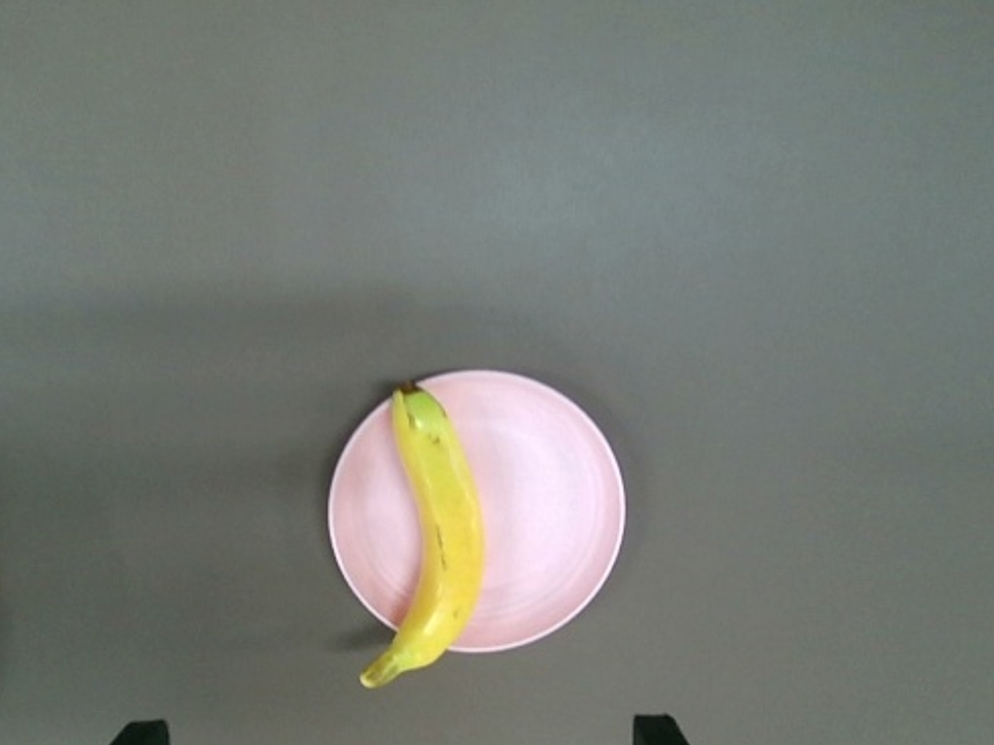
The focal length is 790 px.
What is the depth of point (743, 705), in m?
0.585
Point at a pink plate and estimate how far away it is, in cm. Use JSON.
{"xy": [545, 472], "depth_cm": 53.1}
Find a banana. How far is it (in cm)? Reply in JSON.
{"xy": [434, 458], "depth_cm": 49.0}
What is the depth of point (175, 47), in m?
0.467
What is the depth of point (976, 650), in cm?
57.8
